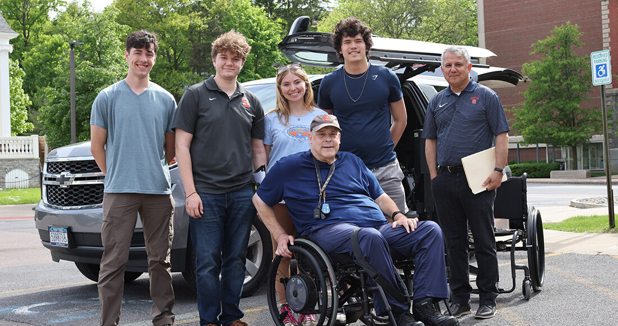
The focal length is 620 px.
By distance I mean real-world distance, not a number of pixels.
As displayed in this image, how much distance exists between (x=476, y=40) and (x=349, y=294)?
4835cm

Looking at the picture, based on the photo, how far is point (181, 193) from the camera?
16.7ft

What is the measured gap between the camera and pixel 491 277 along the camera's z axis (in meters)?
4.77

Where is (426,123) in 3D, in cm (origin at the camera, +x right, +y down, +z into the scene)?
(95, -32, 502)

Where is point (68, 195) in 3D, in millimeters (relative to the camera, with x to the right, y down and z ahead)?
(-2056, 281, 5309)

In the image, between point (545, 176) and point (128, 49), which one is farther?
point (545, 176)

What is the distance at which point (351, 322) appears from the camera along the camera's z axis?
3787 millimetres

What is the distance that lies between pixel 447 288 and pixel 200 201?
166 cm

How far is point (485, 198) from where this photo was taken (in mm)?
4719

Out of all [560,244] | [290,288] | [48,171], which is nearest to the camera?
[290,288]

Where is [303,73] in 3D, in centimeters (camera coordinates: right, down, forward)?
(-4, -65, 449)

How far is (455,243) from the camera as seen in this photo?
487 centimetres

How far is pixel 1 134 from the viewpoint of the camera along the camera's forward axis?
35.8 meters

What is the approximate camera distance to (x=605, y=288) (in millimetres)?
5652

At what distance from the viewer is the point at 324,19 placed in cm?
4656

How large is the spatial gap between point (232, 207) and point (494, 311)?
215cm

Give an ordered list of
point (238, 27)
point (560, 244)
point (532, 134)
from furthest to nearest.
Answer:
point (238, 27) → point (532, 134) → point (560, 244)

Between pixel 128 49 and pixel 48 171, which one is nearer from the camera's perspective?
pixel 128 49

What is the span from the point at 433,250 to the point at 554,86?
34.1 meters

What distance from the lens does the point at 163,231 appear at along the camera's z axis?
4.27 metres

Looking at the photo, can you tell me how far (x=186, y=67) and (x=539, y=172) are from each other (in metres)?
24.6

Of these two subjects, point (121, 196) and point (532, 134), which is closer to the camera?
point (121, 196)

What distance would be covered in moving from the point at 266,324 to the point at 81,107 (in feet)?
87.5
